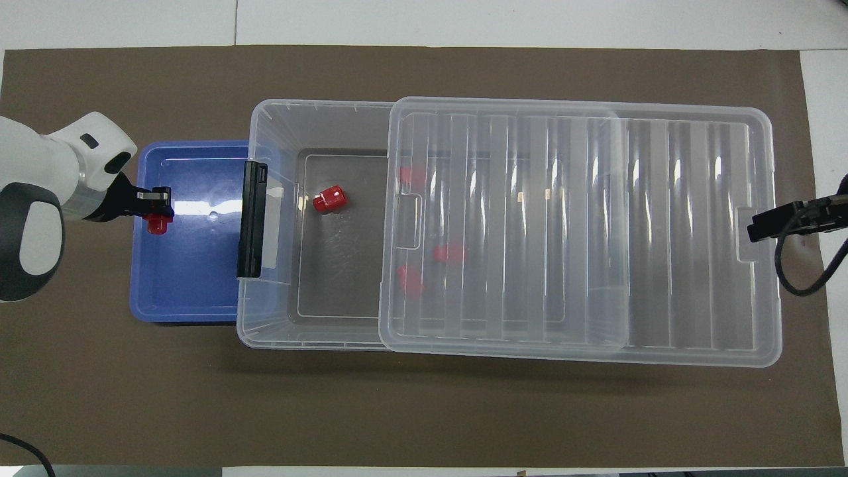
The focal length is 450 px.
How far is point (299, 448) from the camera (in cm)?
81.4
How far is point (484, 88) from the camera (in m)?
0.890
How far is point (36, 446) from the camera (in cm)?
81.1
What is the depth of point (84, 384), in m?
0.823
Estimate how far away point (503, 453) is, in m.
0.814
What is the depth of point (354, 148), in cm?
87.7
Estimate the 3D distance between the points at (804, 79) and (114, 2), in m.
1.385
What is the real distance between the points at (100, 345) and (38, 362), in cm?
11.8
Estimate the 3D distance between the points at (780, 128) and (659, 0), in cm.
34.5
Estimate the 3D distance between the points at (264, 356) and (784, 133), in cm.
107.9
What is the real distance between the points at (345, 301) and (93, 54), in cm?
71.4
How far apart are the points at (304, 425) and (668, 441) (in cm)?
65.5
